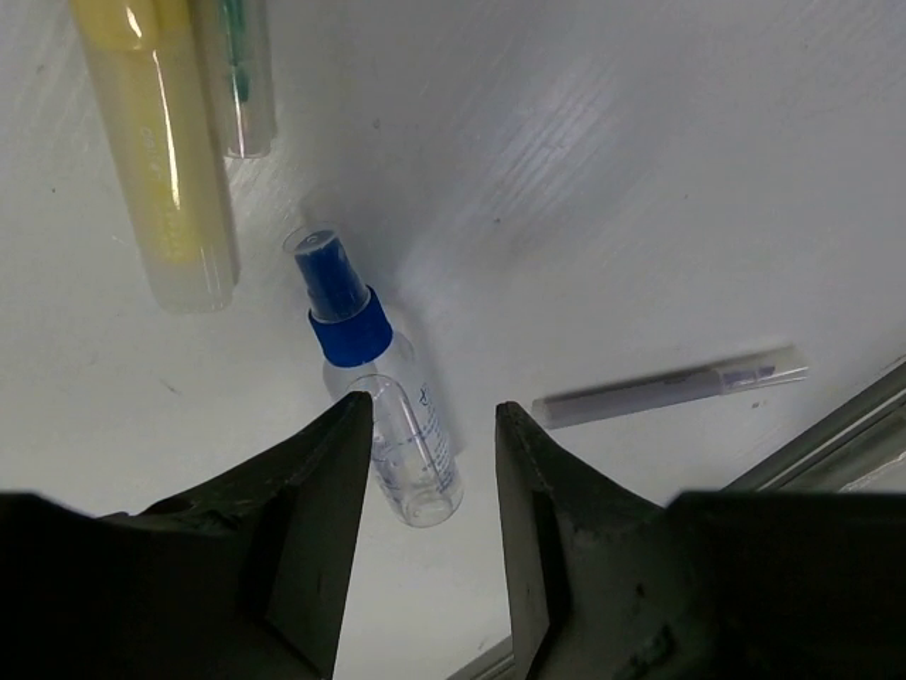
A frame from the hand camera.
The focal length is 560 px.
required lateral move for the yellow highlighter located at (160, 157): Left
jaw tip to the purple pen located at (666, 390) distance: 130 mm
